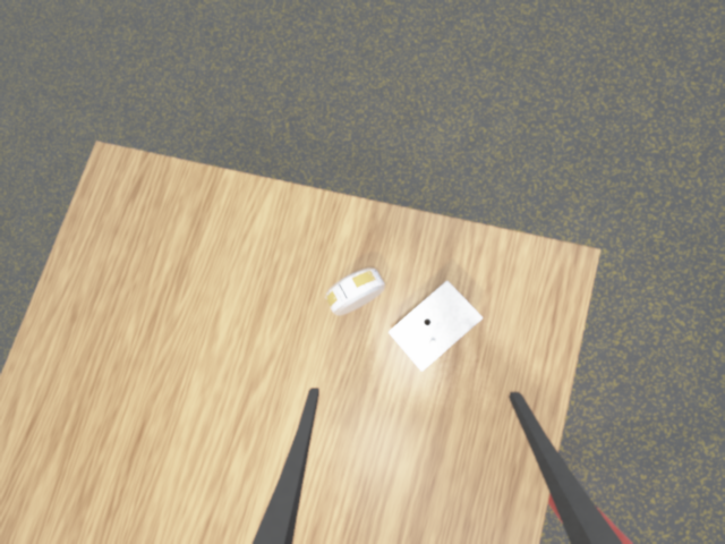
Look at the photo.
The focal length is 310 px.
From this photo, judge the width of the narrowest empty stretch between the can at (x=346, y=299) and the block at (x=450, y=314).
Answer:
52 millimeters.
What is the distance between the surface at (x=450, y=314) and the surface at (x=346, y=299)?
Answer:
137 millimeters.
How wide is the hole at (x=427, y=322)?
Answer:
11 millimeters.
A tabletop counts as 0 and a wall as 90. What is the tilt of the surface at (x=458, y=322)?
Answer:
0 degrees.
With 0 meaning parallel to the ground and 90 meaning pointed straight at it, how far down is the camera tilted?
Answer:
76 degrees.
